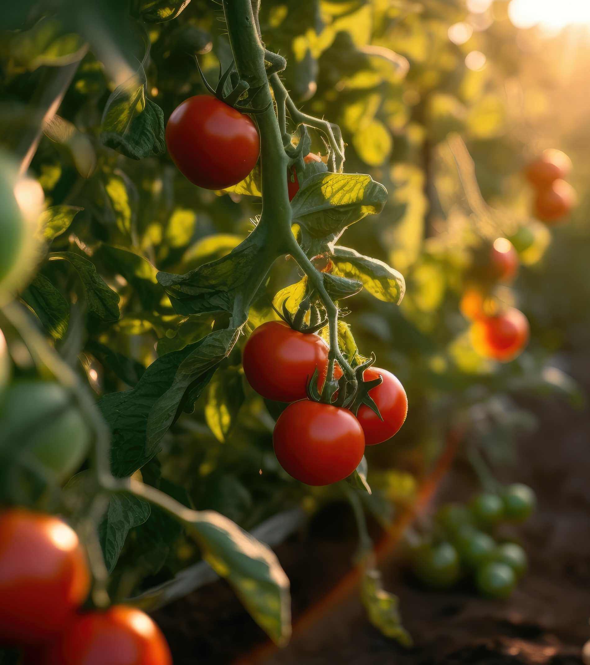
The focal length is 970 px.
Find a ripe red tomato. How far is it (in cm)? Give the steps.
Position in the image: (284, 361)
Edges: (243, 357), (341, 370)
Size in pixels = sqrt((341 - 243)^2 + (370 - 357)^2) = 99 px
True size ≈ 6.0 cm
Distance from the camera = focal length * true size / size in pixels = 970 * 6.0 / 99 = 58.8 cm
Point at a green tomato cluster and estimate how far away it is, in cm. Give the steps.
Position in the image: (475, 543)
Edges: (422, 583), (535, 498)
Size in pixels = sqrt((535 - 422)^2 + (583 - 498)^2) = 141 px
True size ≈ 16.5 cm
Distance from the camera = focal length * true size / size in pixels = 970 * 16.5 / 141 = 113.5 cm
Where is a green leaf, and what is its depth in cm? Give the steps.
Position in the image: (246, 572)
Edges: (202, 511), (290, 633)
Size in pixels = sqrt((290 - 202)^2 + (633 - 511)^2) = 150 px
True size ≈ 7.2 cm
Distance from the camera = focal length * true size / size in pixels = 970 * 7.2 / 150 = 46.6 cm
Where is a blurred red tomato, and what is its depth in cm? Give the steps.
Position in the image: (501, 334)
Edges: (473, 344), (528, 325)
Size in pixels = sqrt((528 - 473)^2 + (344 - 325)^2) = 58 px
True size ≈ 6.4 cm
Distance from the camera = focal length * true size / size in pixels = 970 * 6.4 / 58 = 107.0 cm
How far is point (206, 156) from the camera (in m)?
0.571
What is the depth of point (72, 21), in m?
0.445
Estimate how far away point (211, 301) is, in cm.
58.9
